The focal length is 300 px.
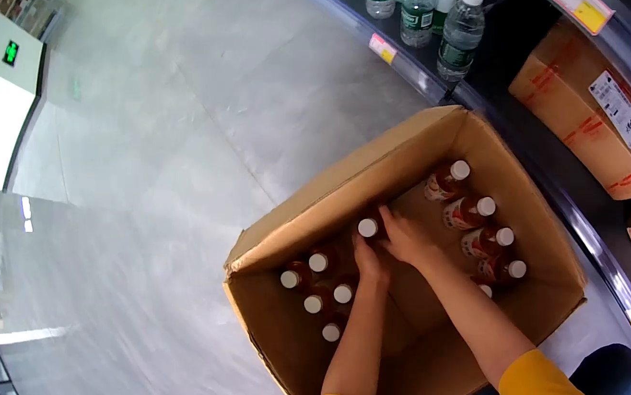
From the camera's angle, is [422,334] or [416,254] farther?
[422,334]

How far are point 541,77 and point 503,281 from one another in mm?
366

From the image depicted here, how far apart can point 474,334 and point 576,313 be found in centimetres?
44.5

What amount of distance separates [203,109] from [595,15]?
2.867 feet

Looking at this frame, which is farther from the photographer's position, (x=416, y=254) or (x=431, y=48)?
(x=431, y=48)

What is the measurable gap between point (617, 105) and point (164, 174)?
3.511ft

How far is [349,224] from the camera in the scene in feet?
1.715

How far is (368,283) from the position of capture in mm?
431

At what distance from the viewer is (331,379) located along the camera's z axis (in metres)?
0.321

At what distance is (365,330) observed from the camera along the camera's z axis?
372mm

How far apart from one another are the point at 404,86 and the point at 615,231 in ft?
2.063

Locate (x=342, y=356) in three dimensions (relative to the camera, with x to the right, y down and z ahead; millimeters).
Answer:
(27, 207, 345)

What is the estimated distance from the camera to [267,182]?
695 mm

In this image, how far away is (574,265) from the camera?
26.7 centimetres

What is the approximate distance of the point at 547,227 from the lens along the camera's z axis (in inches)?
11.79

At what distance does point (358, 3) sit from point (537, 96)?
478mm

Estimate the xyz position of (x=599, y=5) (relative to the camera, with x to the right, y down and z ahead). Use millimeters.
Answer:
(254, -182, 131)

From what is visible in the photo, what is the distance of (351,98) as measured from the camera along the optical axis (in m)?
0.675

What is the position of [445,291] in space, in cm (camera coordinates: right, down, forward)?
(16.0, 12.2, 33.7)

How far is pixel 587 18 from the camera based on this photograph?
0.476 feet
